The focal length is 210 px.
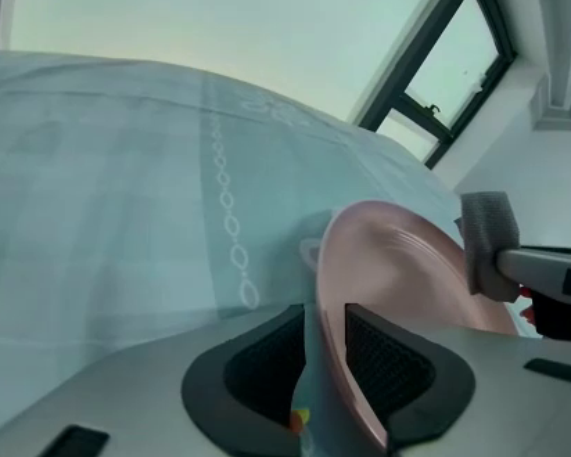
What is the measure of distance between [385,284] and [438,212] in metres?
0.323

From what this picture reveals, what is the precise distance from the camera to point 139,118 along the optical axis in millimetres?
195

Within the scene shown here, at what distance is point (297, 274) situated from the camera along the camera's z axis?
0.501 ft

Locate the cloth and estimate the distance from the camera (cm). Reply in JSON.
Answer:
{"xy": [488, 243], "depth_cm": 12.7}

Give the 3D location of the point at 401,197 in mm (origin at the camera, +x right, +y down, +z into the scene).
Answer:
(203, -52, 329)

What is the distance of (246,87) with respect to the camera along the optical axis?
40.1 centimetres

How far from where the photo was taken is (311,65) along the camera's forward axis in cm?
69.4

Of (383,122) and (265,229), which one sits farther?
(383,122)

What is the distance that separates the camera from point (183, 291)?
4.59 inches

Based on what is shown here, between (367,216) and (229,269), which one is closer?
(229,269)

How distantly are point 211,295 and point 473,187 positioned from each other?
170.8 cm

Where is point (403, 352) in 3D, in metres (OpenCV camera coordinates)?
(0.040, 0.046, 0.063)

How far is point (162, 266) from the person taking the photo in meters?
0.120

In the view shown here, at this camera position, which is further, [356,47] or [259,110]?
[356,47]

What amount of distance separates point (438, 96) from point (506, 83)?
63.3 centimetres

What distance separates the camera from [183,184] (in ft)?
0.545

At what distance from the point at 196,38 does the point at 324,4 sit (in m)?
0.474

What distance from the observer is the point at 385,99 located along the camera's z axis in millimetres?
792
